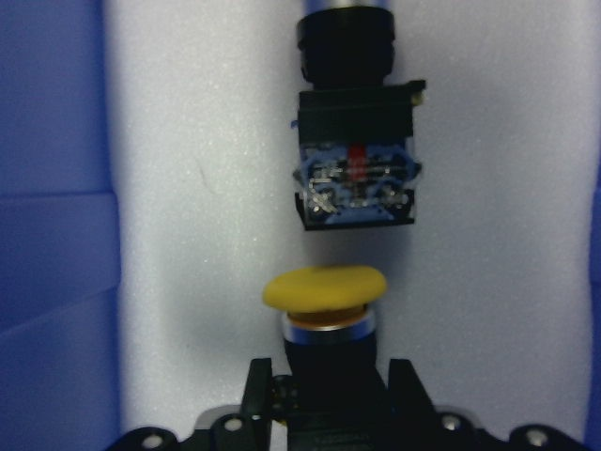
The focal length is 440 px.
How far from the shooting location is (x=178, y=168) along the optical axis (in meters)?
0.15

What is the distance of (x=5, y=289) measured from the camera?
102mm

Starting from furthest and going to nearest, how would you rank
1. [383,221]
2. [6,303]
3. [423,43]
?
[423,43] → [383,221] → [6,303]

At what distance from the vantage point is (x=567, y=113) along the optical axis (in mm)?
150

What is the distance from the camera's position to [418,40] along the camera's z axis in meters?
0.15

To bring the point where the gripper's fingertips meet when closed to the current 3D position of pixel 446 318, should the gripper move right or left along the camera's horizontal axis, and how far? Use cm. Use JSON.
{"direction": "right", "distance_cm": 3.9}

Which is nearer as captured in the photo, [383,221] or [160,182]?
[383,221]

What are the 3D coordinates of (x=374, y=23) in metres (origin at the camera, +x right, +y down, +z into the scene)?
(0.020, -0.056, 0.119)

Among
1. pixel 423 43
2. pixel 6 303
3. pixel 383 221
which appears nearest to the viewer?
pixel 6 303

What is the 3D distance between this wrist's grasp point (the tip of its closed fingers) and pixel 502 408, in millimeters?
62

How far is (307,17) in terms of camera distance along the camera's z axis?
121 mm

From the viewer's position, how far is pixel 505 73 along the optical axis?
0.15 meters

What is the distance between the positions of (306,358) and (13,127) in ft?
0.33

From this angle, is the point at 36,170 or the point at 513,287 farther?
the point at 513,287

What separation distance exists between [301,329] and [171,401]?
0.07 m

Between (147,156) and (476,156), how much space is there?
11.4 centimetres

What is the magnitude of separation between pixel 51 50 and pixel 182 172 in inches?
2.04

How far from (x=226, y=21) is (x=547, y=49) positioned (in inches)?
4.30

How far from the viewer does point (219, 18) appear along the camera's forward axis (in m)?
0.15

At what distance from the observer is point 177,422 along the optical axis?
161mm

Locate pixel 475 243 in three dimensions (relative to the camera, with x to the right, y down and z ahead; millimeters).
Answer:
(61, 6, 155)

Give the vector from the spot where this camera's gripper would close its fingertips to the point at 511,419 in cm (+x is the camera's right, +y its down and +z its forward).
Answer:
(6.5, 1.4, 0.1)

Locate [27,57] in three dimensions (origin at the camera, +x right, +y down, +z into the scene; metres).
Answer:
(-0.071, -0.044, 0.111)

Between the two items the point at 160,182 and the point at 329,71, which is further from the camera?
the point at 160,182

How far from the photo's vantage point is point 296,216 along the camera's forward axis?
154mm

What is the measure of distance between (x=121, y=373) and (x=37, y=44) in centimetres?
11.1
